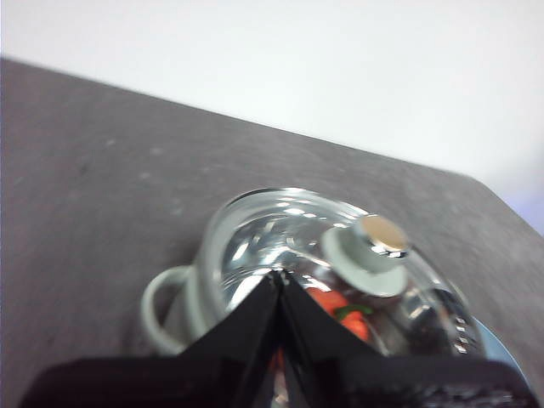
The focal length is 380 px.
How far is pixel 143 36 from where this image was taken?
667 mm

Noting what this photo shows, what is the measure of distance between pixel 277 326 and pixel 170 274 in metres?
0.169

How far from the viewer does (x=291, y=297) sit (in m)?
0.107

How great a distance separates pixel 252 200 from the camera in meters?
0.343

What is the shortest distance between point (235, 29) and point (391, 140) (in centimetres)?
45.9

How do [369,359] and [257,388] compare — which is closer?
[369,359]

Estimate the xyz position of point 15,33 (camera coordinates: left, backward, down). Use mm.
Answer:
(422, -619, -275)

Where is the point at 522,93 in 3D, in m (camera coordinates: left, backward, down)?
(-0.588, -0.935, -0.269)

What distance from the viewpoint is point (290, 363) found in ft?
0.332

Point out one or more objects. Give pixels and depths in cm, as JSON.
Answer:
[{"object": "lid", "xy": [331, 255], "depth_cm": 28.3}, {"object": "orange pumpkin", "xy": [350, 316], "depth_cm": 32.2}]

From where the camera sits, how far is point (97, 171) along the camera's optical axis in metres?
0.497

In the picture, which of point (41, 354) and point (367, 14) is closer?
point (41, 354)

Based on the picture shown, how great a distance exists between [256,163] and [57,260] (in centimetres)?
37.5

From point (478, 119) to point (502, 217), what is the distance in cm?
25.2

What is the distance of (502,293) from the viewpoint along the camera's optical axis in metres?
0.669

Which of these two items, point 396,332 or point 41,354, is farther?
point 396,332

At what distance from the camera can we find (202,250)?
279 mm

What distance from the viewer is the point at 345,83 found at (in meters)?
0.810
